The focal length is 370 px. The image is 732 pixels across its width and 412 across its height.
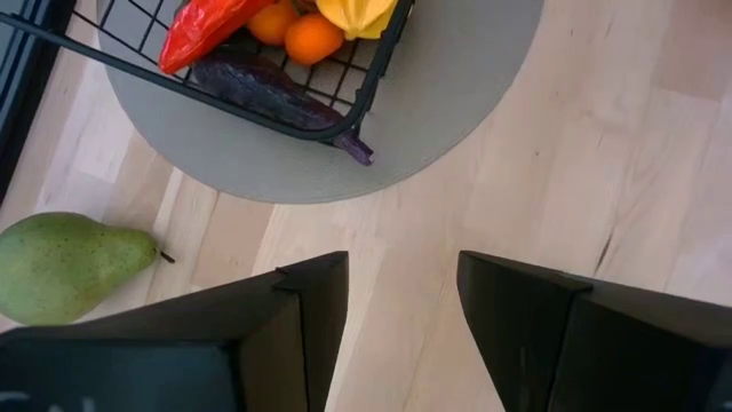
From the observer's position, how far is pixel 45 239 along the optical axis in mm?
256

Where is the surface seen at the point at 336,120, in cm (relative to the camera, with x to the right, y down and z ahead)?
(-2.2, -6.0, 25.2)

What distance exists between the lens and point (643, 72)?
0.294m

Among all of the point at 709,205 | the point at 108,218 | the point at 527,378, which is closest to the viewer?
the point at 527,378

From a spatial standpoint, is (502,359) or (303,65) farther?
(303,65)

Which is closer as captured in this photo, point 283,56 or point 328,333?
point 328,333

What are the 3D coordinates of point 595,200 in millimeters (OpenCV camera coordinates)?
(173, -7, 281)

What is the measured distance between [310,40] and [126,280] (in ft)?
0.836

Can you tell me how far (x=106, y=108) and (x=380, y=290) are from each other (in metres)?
0.306

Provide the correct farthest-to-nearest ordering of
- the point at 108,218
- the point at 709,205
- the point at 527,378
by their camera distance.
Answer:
the point at 108,218 → the point at 709,205 → the point at 527,378

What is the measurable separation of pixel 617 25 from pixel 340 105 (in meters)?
0.239

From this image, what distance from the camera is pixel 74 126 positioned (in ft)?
1.136

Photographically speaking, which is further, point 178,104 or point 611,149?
point 178,104

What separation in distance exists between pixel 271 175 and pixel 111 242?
0.131m

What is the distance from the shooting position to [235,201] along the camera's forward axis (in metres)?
0.316

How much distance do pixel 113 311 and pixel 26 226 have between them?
0.322ft

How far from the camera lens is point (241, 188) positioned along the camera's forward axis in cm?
31.5

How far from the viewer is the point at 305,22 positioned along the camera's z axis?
0.279 metres

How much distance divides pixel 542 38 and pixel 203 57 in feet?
0.918

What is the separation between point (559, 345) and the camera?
61 mm

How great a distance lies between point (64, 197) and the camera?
13.23 inches

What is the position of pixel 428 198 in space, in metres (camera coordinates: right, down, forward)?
(0.047, -0.009, 0.297)

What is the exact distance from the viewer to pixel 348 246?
0.980 feet
